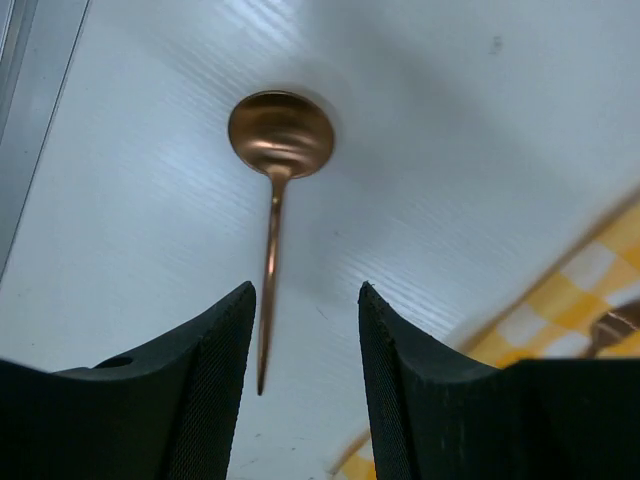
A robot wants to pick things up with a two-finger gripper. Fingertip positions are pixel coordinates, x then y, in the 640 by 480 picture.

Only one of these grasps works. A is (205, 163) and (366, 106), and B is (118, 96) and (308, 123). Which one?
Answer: A

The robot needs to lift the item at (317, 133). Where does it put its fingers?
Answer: [[217, 160], [349, 101]]

